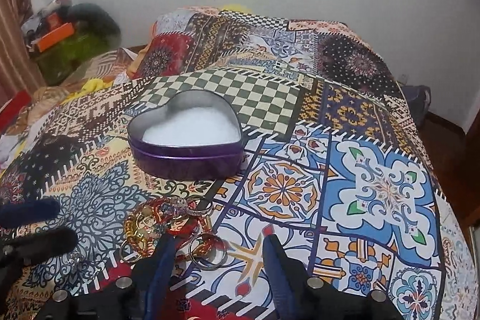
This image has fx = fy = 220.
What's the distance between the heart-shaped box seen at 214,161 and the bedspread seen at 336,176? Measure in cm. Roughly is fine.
11
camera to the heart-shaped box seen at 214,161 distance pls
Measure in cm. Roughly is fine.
17
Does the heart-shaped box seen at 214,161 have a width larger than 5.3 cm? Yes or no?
yes
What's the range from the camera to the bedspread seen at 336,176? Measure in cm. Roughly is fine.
18
